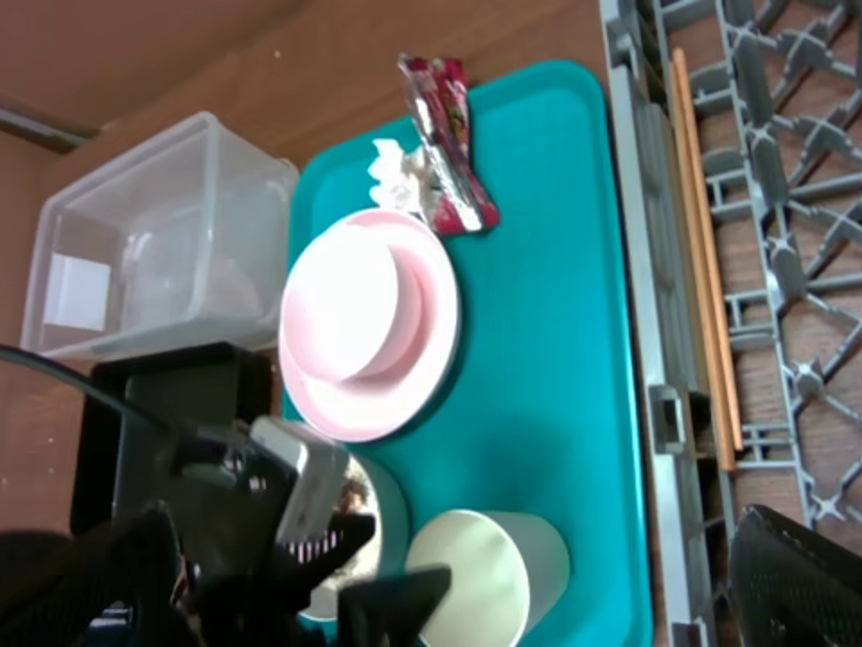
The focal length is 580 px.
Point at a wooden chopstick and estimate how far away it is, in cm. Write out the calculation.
Location: (704, 263)
Opposite edges: (676, 51), (732, 468)
Span in the image = √((732 - 676)² + (468 - 51)²) = 421 px
Real span ≈ 24.6 cm
Distance = focal length · real span / span in the image = 580 · 24.6 / 421 = 33.9 cm
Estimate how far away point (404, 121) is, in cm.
48.1
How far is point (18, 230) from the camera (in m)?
0.92
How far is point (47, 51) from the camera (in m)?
0.71
